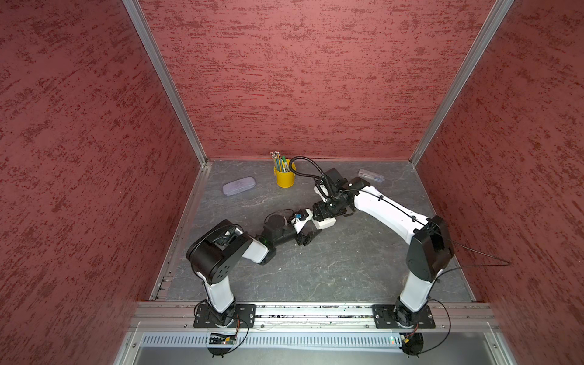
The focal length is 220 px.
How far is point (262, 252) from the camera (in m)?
0.683
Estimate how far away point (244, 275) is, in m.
0.846
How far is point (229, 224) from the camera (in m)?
0.552
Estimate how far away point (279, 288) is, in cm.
81.8
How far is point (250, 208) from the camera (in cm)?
104.0
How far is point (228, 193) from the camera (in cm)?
106.0
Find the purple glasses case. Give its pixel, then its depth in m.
(233, 187), 1.074 m
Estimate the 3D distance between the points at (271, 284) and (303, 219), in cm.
29.0
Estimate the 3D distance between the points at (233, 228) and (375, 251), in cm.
62.1
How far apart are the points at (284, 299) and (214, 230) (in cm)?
43.2
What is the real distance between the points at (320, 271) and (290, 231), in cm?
21.2
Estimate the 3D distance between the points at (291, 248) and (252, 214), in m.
0.247
